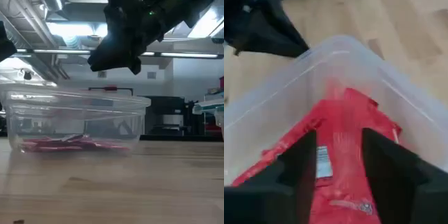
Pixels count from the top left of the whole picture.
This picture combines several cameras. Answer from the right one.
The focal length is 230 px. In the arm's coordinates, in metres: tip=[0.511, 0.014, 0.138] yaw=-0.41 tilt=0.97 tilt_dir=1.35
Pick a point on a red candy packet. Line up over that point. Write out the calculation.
Red candy packet: pixel (338, 133)
Where the gripper would land: (366, 194)
Gap right in the image ≈ -0.023 m
Gap up in the image ≈ 0.063 m
Image right, in the arm's axes = (cos(yaw), sin(yaw)) = (cos(-0.41), sin(-0.41)) = (0.917, -0.399)
Image up, in the arm's axes = (-sin(yaw), cos(yaw)) = (0.399, 0.917)
Move = gap right · image right + gap up · image up = -0.023 · (0.917, -0.399) + 0.063 · (0.399, 0.917) = (0.004, 0.067) m
Target = tip + move = (0.511, 0.014) + (0.004, 0.067) = (0.515, 0.081) m
Length of the move = √(0.004² + 0.067²) = 0.067 m
Already lined up (within 0.02 m)? 0.067 ≥ 0.02, so no
